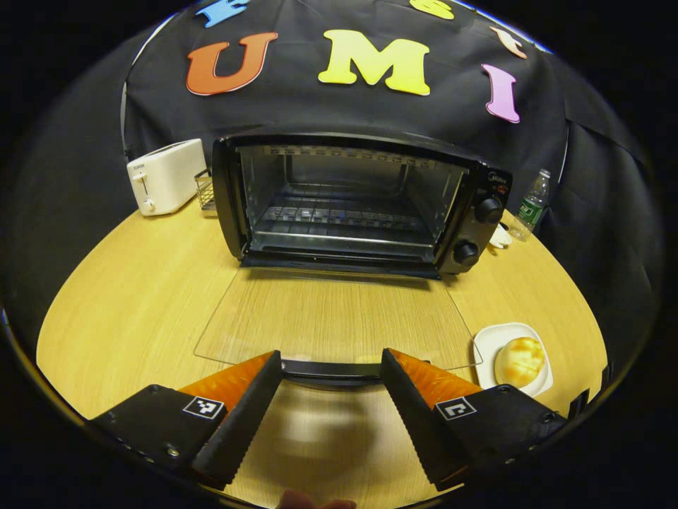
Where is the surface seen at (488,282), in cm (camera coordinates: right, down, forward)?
(21.7, 4.4, 27.4)

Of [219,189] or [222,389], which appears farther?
[219,189]

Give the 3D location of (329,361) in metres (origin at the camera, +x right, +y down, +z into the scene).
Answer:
(-0.009, 0.110, 0.184)

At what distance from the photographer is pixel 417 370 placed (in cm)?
10.7

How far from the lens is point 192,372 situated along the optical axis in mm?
154

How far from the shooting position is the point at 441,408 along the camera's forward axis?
0.061 meters

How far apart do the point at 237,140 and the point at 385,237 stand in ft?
0.672

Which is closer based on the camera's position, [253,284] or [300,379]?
[300,379]

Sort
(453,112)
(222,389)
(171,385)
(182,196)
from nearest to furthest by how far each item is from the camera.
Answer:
(222,389) < (171,385) < (182,196) < (453,112)

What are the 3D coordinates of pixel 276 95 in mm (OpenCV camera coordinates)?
(-170, -499, 457)

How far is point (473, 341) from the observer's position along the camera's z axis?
0.195 meters

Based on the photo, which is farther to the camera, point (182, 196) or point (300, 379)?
point (182, 196)

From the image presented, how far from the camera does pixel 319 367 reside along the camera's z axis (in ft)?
0.503

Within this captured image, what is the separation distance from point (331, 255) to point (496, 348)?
0.232 metres

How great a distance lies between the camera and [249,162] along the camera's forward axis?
0.214 m

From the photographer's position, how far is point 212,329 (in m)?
0.198

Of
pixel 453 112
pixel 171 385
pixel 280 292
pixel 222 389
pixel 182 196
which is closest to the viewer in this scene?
pixel 222 389

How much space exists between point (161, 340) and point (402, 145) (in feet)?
1.078

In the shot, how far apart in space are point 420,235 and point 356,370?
19.5cm

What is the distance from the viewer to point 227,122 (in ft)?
1.605

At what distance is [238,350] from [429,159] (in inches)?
10.67

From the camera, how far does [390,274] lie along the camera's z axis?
25.7 centimetres

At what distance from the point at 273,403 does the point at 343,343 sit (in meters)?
0.093
